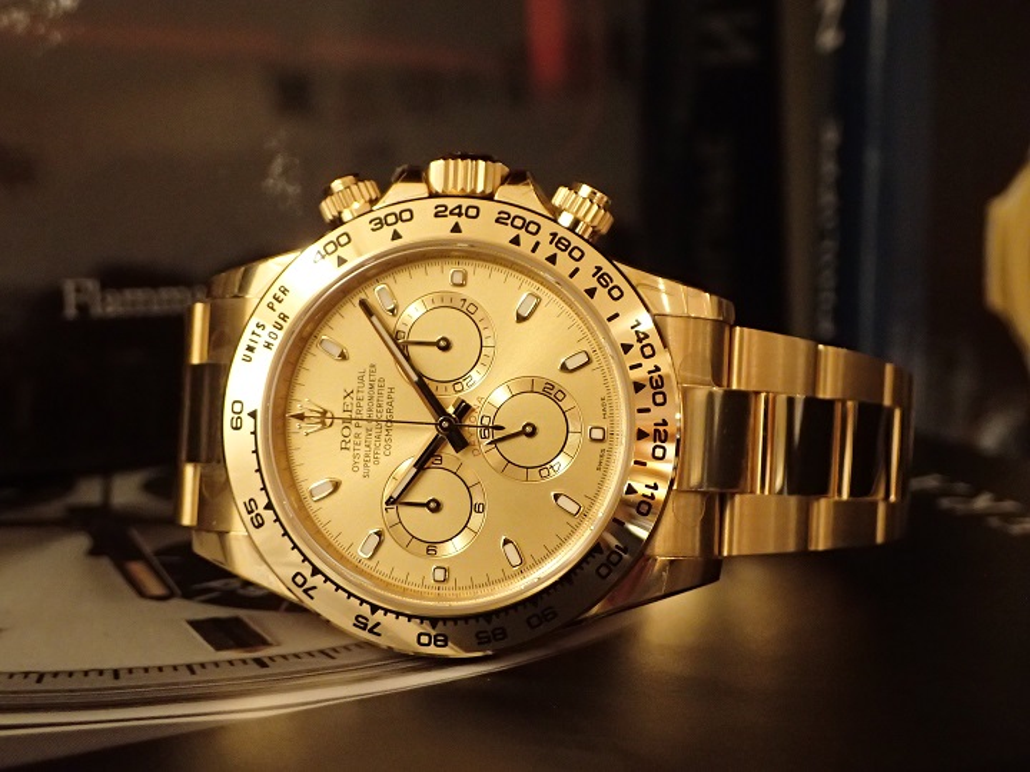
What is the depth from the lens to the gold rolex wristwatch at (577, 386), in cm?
16.9
